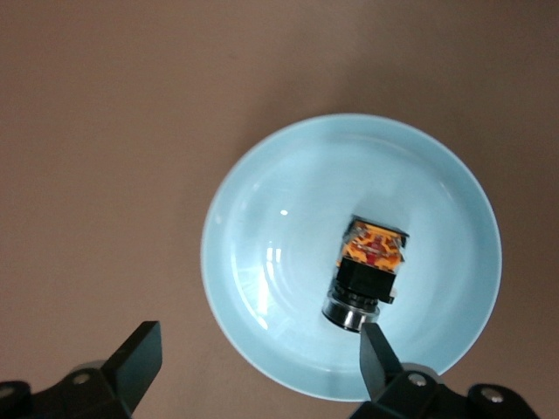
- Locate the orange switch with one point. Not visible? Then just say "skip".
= (370, 262)
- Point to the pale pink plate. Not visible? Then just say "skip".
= skip
